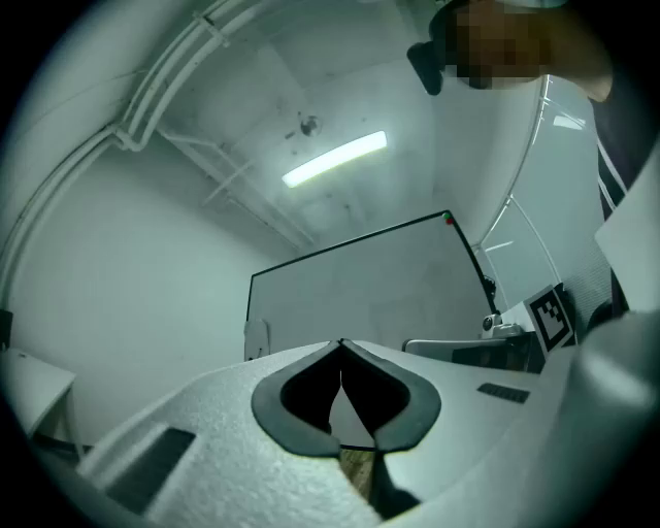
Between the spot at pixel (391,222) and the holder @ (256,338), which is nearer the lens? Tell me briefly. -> Depth-wise, of the holder @ (256,338) and the spot at pixel (391,222), the nearer is the holder @ (256,338).
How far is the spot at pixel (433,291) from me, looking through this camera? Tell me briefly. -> Relative to the camera, the spot at pixel (433,291) sits at a depth of 51.1 cm.
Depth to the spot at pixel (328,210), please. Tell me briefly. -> From the lens, the spot at pixel (328,210) is about 301.5 cm away.
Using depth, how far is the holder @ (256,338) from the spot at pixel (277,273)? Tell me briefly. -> The distance from the holder @ (256,338) to the spot at pixel (277,273) is 39.1 cm.
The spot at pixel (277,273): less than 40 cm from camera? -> no
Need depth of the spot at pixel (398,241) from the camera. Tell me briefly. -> Measured from the camera, the spot at pixel (398,241) is 64.9 cm away.
